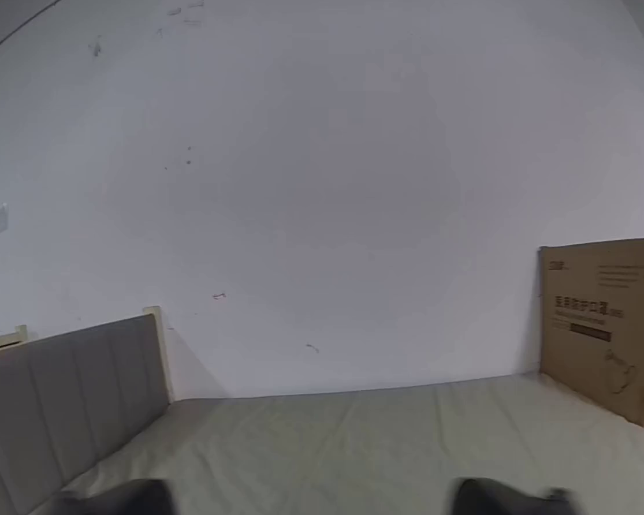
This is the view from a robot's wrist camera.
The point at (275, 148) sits 1197mm from the camera.
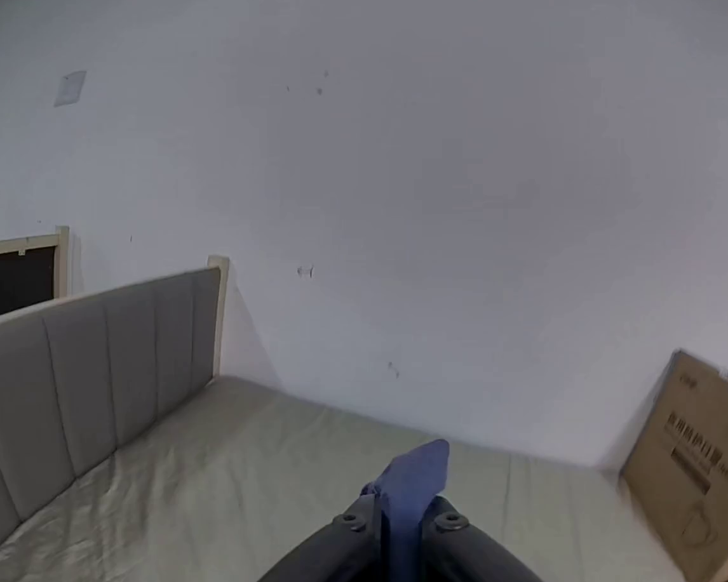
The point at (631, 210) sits 866mm from the camera.
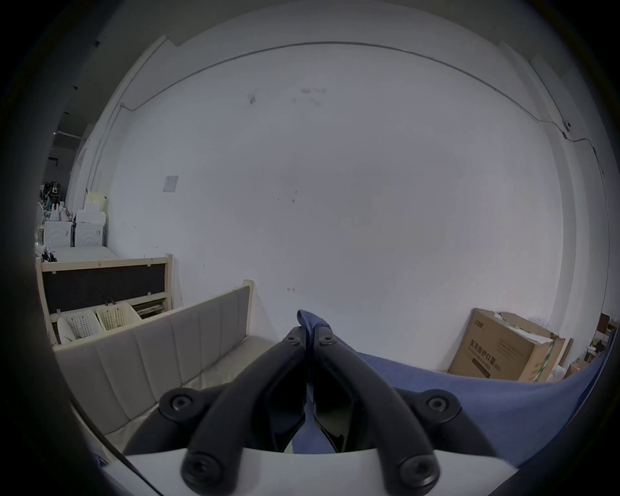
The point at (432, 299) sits 942mm from the camera.
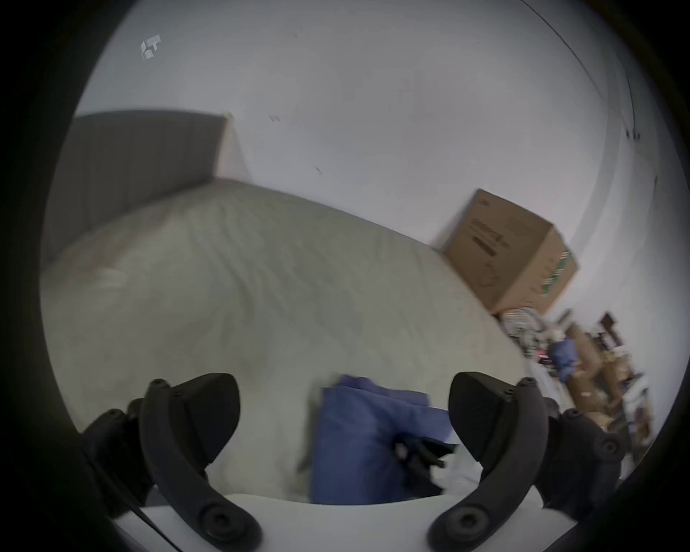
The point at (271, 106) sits 759mm from the camera.
